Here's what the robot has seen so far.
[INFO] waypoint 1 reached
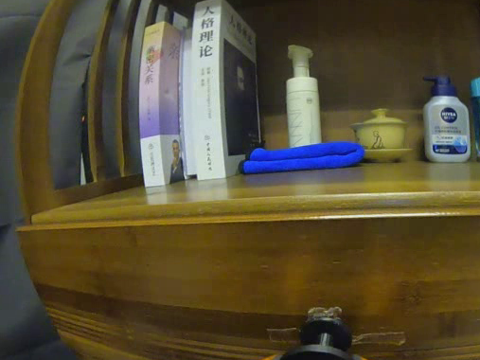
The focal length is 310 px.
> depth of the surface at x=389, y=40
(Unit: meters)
0.441 m.
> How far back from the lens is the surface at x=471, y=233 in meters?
0.111 m.
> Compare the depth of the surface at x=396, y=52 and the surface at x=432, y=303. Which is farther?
The surface at x=396, y=52.
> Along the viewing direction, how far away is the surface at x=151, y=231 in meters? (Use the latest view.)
0.179 m.
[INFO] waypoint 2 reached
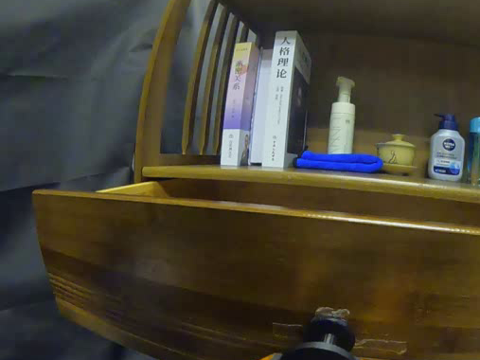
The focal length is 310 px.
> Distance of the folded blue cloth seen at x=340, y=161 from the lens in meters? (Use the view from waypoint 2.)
0.474 m.
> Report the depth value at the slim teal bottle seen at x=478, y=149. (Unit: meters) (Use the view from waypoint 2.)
0.433 m.
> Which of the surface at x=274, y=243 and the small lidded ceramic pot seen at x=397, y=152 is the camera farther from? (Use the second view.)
The small lidded ceramic pot seen at x=397, y=152.
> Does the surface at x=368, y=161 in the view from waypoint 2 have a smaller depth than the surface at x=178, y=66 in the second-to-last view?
No.
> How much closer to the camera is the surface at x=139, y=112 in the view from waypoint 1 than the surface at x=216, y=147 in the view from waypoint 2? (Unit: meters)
0.192 m.
